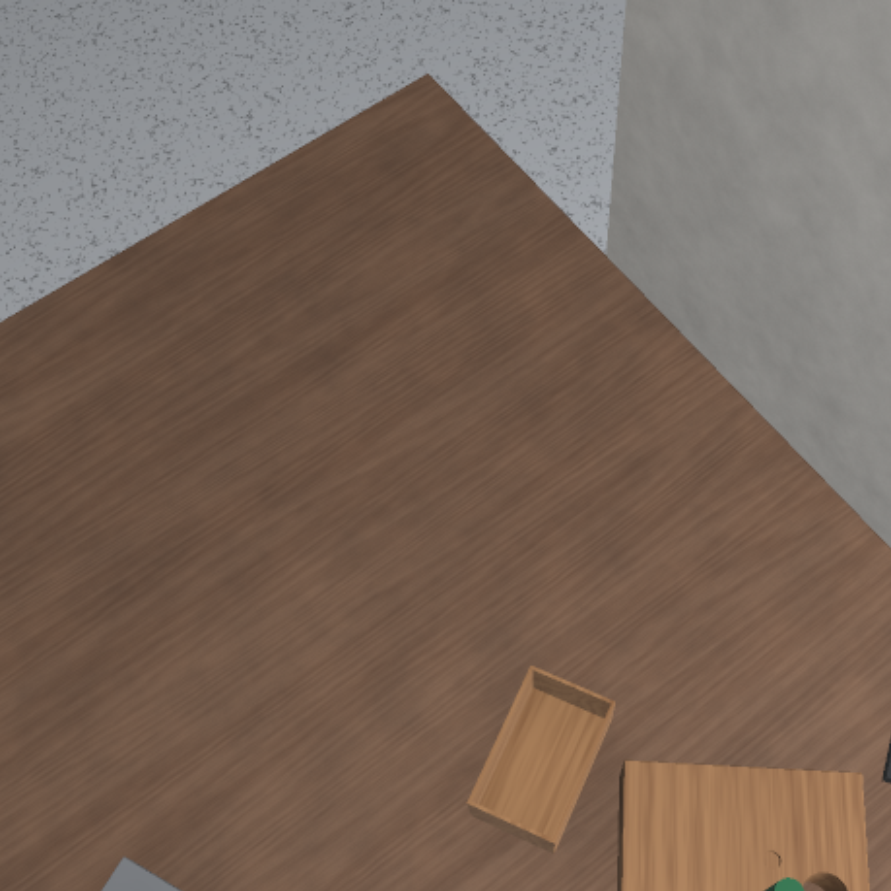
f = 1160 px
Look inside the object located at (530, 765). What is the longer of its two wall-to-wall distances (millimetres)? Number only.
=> 96
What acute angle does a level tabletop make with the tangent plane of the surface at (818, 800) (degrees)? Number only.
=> 0
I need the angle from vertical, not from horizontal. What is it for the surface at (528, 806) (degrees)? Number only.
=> 90
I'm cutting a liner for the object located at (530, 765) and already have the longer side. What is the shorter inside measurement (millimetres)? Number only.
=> 57
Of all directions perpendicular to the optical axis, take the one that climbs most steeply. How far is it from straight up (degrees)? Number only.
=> 62
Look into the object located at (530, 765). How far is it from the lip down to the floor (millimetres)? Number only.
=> 44
